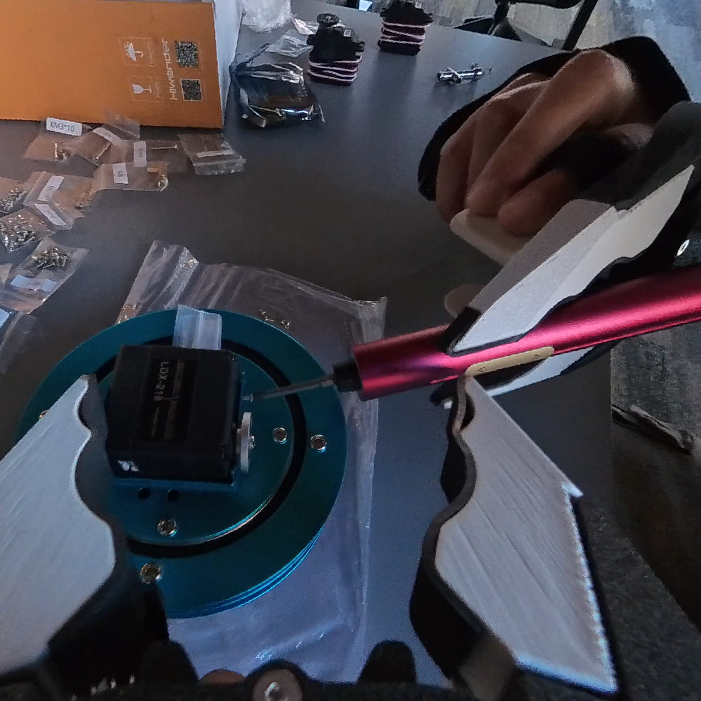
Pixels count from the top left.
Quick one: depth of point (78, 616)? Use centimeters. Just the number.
5.3
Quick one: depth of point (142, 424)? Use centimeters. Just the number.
12.5
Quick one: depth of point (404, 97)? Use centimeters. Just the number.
48.6
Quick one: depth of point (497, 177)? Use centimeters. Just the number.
18.9
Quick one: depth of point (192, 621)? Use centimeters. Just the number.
17.2
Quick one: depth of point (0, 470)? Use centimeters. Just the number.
7.7
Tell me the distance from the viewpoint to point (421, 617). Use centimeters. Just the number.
7.2
